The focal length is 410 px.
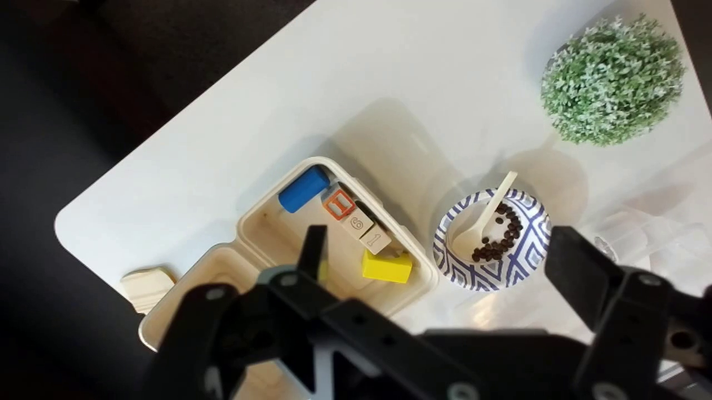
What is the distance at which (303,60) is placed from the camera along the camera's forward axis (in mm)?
460

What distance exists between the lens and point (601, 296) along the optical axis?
4.97 inches

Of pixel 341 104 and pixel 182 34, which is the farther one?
pixel 182 34

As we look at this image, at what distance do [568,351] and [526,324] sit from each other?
59.5 cm

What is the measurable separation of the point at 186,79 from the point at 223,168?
2.493ft

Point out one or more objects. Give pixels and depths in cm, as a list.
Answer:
- beans (491,254): 56.5 cm
- spoon (489,211): 50.4 cm
- bowl (528,250): 54.5 cm

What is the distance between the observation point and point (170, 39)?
1093 millimetres

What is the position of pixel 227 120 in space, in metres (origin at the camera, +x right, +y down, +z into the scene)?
(-0.156, -0.097, 0.485)

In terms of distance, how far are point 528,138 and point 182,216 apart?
453 millimetres

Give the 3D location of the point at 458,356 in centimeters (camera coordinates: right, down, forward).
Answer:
(2.1, 3.4, 8.8)

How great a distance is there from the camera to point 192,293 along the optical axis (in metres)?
0.107

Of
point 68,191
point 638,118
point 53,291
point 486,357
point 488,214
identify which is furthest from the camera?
point 53,291

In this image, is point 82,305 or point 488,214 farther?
point 82,305

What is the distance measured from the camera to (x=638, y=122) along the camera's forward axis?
1.277 feet

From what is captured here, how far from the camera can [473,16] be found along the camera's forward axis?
447 mm

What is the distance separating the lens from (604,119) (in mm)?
389

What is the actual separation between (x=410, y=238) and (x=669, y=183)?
1.157 feet

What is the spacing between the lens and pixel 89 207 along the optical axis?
52.6 cm
